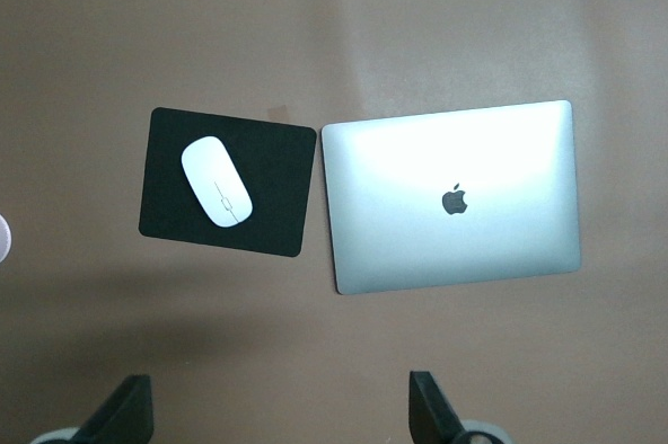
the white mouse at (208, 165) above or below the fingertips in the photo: above
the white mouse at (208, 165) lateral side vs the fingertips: left
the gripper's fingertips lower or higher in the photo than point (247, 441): higher
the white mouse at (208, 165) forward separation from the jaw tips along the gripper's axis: 36.5 cm
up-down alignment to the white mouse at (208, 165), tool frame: 9.3 cm up
